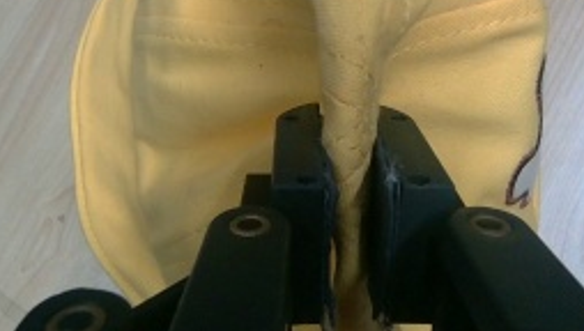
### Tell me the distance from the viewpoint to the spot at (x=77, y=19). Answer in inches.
13.4 in

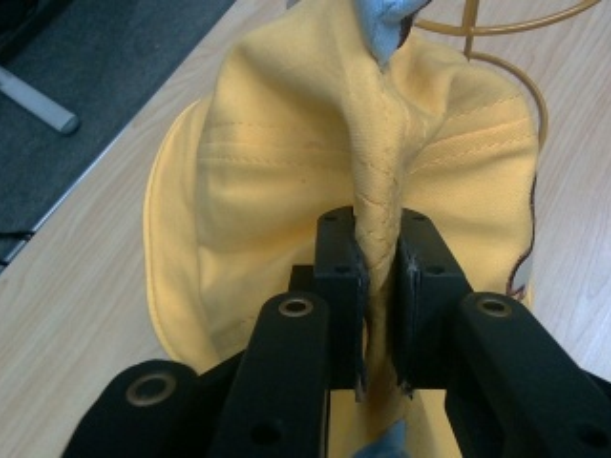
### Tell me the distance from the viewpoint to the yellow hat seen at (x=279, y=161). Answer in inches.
5.1 in

